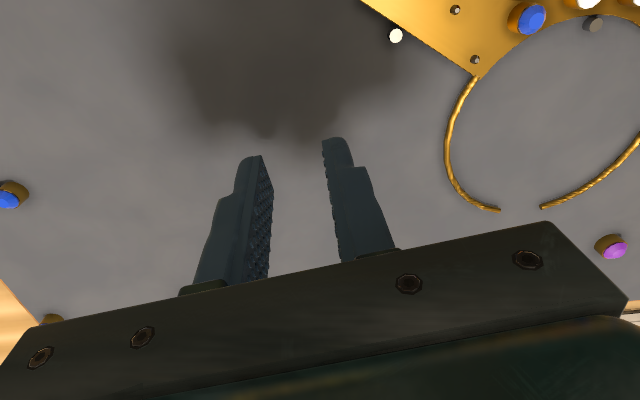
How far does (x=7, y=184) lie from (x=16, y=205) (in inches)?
0.49

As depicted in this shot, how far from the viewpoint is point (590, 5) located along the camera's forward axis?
14.6 cm

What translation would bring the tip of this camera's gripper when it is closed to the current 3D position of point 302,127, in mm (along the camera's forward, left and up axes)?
(31, -1, 24)

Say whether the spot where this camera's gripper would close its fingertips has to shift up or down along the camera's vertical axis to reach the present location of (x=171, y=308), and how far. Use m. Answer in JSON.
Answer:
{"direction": "down", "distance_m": 0.037}

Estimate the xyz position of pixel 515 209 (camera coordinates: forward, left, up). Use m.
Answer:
(0.228, -0.133, -0.006)

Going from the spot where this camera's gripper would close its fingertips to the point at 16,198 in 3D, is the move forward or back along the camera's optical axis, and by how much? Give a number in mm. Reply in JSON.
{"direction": "forward", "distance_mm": 33}

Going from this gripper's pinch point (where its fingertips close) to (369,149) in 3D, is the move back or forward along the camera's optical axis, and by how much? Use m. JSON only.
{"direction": "forward", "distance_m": 0.042}

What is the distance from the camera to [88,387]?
57 millimetres

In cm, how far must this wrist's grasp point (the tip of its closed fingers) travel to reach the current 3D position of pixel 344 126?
4.7

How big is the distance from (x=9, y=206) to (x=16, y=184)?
13mm

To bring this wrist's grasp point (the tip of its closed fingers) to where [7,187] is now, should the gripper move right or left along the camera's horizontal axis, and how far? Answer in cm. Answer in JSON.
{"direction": "left", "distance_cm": 16.1}

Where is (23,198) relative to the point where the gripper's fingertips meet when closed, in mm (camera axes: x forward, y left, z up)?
(37, 157, -14)

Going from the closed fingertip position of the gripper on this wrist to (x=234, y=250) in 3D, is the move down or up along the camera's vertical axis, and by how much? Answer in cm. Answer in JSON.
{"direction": "down", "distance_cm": 3.0}

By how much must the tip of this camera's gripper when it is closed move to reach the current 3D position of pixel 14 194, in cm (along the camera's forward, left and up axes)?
(3.2, 15.7, -1.2)

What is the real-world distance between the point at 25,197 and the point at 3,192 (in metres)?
0.010

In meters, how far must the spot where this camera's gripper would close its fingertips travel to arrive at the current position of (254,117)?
0.045

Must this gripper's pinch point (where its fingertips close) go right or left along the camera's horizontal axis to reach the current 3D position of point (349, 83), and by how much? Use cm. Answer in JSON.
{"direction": "right", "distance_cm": 2.6}

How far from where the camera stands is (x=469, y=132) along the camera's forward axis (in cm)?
19.2

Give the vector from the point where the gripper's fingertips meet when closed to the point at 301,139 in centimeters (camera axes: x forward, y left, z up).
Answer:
(3.5, 0.0, 1.8)

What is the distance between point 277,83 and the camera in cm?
16.8
